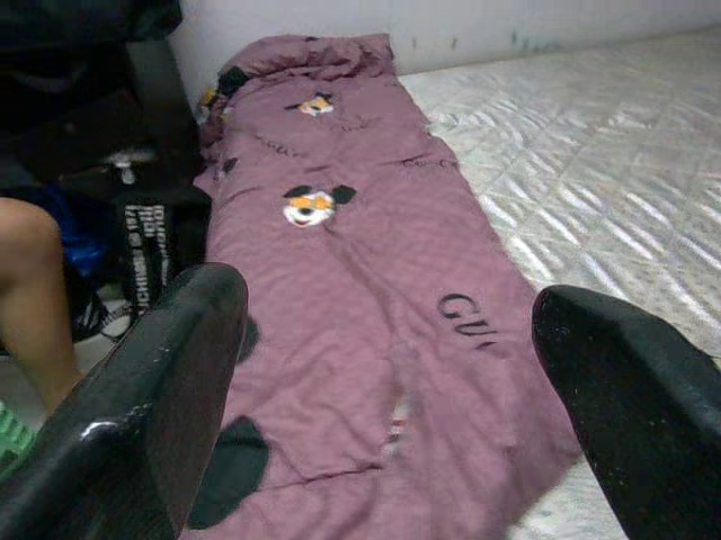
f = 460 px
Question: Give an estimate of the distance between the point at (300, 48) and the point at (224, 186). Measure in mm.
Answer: 544 mm

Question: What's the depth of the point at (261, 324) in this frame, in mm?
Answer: 557 mm

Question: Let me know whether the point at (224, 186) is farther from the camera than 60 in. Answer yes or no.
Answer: no

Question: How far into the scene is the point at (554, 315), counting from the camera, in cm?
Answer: 9.4 cm

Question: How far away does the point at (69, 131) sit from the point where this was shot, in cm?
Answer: 94.4 cm

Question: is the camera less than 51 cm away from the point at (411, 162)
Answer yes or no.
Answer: no

